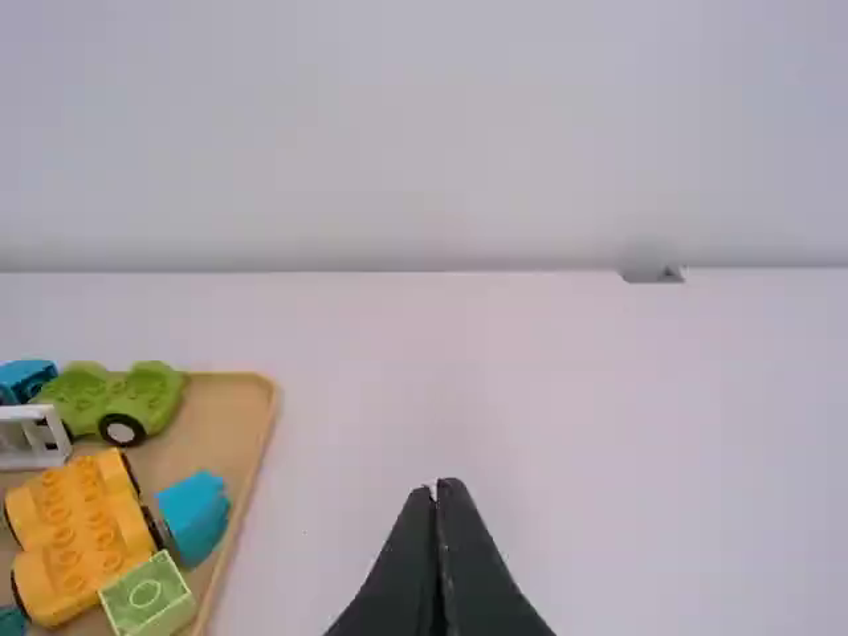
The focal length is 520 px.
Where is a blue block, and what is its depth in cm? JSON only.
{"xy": [194, 514], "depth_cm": 26.9}
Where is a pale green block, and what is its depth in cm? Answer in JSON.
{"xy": [147, 595], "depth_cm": 24.3}
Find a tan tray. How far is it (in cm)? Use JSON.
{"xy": [202, 414], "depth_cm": 37.3}
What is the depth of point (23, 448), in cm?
32.9
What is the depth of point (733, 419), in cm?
37.6
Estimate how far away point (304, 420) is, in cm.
37.2
